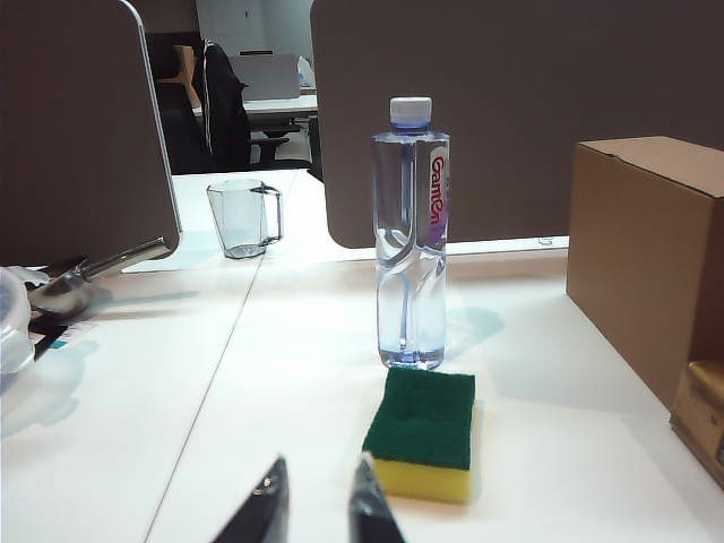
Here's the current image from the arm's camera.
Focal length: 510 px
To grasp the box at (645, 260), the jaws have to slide right.
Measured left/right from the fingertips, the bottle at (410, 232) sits 3.7 centimeters right.
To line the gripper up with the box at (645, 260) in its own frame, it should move 22.6 centimeters right and 11.3 centimeters down.
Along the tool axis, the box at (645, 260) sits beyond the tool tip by 30.5 centimeters.
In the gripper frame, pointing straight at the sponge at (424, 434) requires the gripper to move down.
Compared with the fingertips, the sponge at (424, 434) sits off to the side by 4.3 centimeters right.
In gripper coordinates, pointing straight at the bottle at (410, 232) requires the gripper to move down.
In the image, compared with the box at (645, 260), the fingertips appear lower.
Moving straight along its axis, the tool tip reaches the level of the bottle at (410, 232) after 31.2 centimeters.
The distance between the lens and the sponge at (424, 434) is 34.5 centimeters.
